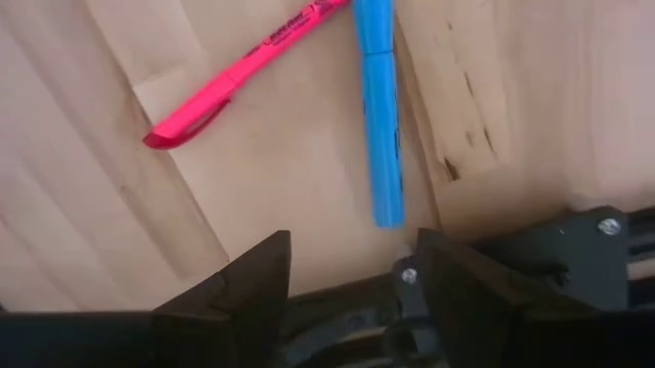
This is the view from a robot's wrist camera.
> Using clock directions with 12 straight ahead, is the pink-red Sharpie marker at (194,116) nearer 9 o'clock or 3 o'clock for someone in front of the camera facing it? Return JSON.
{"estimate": "3 o'clock"}
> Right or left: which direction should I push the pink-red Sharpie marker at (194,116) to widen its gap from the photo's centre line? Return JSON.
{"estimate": "left"}
